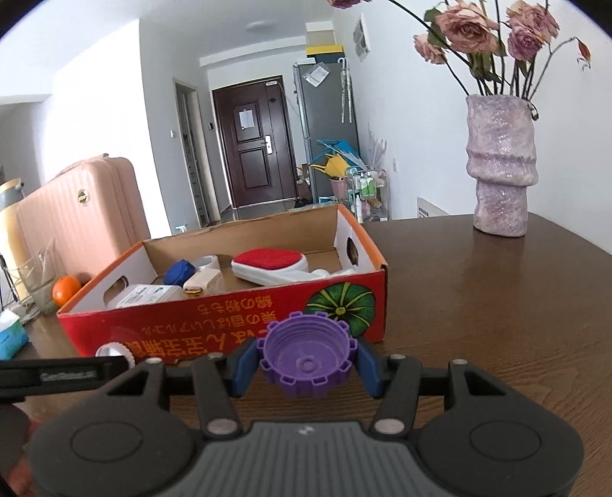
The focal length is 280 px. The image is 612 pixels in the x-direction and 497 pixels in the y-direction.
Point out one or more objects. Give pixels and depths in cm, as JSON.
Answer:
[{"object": "lilac vase", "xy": [501, 164], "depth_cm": 35.1}, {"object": "purple toothed cap", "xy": [306, 359], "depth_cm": 13.8}]

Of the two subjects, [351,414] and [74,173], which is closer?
[351,414]

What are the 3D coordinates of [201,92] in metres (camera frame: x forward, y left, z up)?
(3.523, 1.645, 2.855)

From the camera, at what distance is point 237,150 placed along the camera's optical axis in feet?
14.30

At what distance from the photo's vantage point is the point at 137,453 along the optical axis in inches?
1.63

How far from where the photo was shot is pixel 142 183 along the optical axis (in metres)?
2.41

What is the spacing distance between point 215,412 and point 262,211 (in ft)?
14.32

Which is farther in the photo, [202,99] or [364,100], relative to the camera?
[202,99]

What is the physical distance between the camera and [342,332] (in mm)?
142

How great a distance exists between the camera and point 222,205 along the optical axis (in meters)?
4.36

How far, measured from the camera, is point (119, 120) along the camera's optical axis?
2.08m

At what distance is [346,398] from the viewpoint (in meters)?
0.19

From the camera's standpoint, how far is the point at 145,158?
90.41 inches

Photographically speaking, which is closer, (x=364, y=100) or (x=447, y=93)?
(x=447, y=93)

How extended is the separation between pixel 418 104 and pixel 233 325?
136.8 cm

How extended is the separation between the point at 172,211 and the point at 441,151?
2.66 metres

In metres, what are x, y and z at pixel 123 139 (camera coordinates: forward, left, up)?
(2.174, 1.849, 1.379)

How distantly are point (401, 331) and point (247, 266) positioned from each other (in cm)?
20.0
